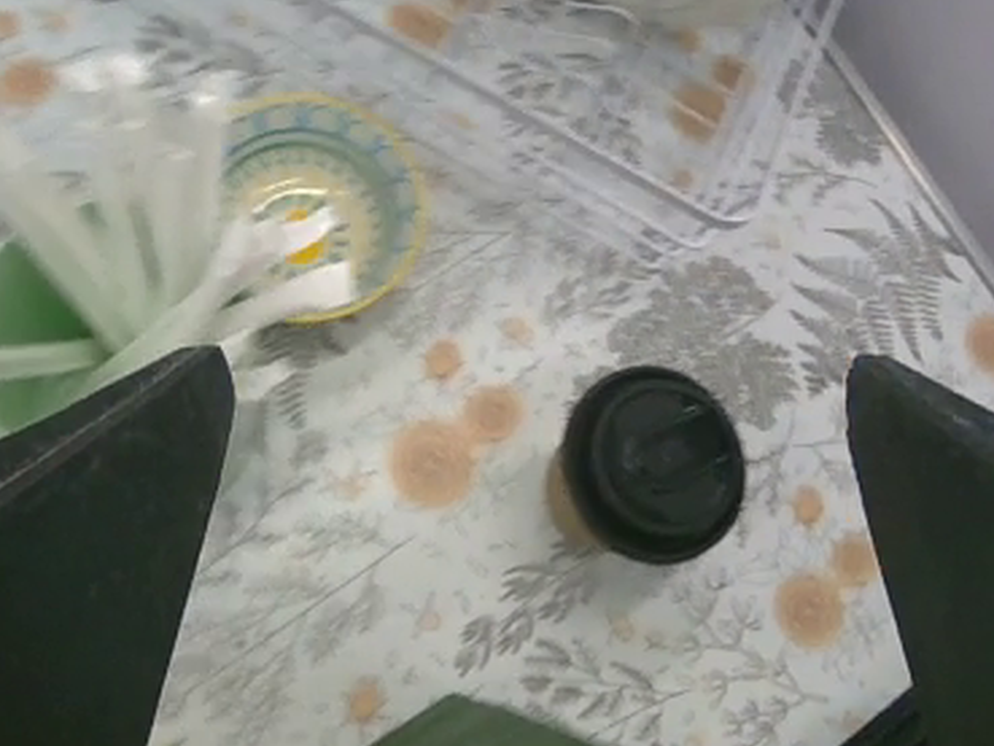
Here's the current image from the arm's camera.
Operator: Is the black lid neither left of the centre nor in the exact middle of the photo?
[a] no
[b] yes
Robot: b
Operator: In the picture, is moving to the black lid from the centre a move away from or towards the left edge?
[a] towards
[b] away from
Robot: b
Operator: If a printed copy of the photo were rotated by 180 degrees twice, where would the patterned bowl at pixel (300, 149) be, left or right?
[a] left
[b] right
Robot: a
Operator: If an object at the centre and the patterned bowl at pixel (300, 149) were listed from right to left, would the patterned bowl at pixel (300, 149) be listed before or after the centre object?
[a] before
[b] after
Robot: b
